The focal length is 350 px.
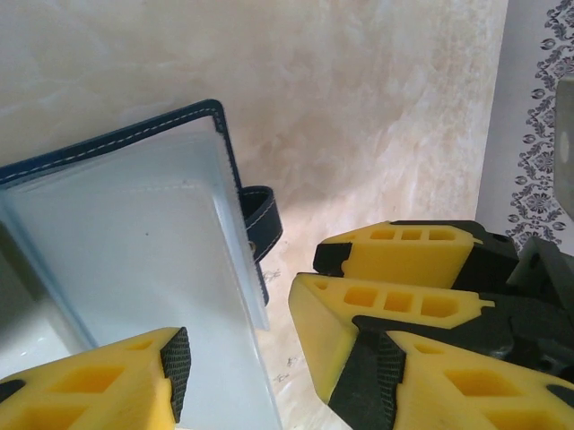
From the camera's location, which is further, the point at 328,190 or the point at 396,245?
the point at 328,190

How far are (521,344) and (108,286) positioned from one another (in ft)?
0.377

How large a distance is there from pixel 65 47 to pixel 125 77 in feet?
0.060

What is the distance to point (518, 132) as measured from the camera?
0.485 meters

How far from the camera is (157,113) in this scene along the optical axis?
0.126 meters

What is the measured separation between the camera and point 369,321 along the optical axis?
0.329 ft

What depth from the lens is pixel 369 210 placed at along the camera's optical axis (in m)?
0.263

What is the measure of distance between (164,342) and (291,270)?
0.426 feet

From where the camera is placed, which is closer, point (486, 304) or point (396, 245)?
point (486, 304)

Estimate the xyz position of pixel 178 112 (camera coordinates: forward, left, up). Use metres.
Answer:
(0.130, 0.038, 0.039)

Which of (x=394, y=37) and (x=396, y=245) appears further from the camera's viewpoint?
(x=394, y=37)

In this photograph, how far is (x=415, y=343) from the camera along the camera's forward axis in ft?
0.267

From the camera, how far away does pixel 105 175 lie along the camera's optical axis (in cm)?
10.0

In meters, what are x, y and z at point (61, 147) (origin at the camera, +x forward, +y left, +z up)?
(0.105, 0.066, 0.021)

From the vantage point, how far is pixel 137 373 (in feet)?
0.220

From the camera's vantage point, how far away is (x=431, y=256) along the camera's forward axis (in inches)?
5.49

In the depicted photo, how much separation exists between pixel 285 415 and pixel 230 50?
22.1 centimetres
